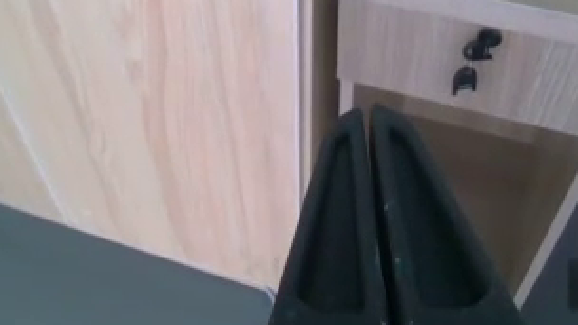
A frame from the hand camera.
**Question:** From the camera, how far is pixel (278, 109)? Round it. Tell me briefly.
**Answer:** The z-distance from the camera to pixel (278, 109) is 28in.

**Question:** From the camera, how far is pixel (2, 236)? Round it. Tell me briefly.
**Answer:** The z-distance from the camera to pixel (2, 236) is 44in.

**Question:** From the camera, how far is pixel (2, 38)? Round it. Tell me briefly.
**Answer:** The z-distance from the camera to pixel (2, 38) is 31in.

